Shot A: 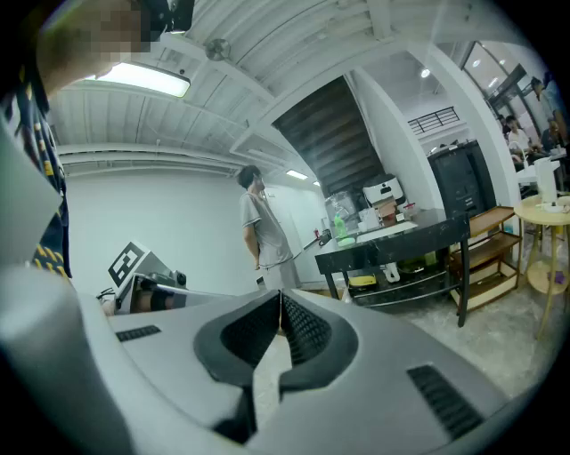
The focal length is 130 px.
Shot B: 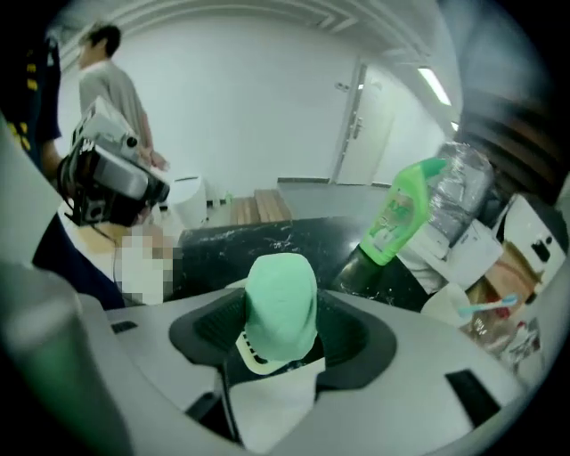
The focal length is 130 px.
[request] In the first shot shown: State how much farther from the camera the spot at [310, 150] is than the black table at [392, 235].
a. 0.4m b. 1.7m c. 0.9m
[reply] b
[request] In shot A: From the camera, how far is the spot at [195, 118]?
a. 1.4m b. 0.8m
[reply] a
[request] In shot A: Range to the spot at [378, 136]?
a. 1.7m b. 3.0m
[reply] a
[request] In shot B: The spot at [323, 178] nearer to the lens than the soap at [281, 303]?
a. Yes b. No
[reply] b
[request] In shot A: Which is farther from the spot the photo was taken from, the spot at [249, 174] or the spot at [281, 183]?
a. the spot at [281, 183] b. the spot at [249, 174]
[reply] a
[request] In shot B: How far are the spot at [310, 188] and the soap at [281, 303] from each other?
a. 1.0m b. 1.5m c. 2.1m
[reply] c
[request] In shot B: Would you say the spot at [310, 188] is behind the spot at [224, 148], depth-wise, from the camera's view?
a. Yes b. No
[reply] a
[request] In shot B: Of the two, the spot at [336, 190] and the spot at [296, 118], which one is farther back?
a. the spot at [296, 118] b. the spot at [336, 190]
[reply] b
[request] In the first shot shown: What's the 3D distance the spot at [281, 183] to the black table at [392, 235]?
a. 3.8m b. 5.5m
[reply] a
